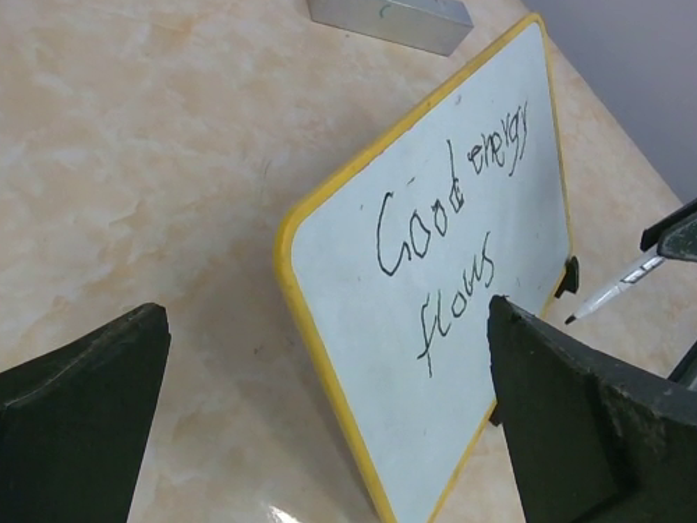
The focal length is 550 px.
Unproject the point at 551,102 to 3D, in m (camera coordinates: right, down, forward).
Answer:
(0.149, -0.118, 0.405)

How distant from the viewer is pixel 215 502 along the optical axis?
28.0 centimetres

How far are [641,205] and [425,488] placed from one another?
0.500m

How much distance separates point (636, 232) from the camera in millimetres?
612

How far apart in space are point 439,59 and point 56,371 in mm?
564

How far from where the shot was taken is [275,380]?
1.071ft

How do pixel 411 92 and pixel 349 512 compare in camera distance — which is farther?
pixel 411 92

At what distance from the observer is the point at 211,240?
0.347 metres

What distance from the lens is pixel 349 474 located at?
32.3cm

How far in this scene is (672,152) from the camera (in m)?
0.739

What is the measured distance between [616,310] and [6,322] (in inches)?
19.71

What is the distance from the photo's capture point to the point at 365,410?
9.81 inches

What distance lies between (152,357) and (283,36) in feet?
1.356

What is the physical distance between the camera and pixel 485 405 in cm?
35.6

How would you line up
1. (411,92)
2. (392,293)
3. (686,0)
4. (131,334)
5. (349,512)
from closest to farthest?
1. (131,334)
2. (392,293)
3. (349,512)
4. (411,92)
5. (686,0)

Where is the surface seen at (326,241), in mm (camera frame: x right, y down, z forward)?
(-9, -8, 218)

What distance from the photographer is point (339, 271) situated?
0.742ft

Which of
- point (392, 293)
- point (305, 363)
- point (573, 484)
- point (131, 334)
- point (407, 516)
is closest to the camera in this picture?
point (573, 484)

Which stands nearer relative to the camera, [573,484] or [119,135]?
[573,484]

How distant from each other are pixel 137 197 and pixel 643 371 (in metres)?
0.307

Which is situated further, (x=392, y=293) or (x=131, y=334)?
(x=392, y=293)

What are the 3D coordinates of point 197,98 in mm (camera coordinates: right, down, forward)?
(-112, -121, 395)

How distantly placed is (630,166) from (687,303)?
0.184 m
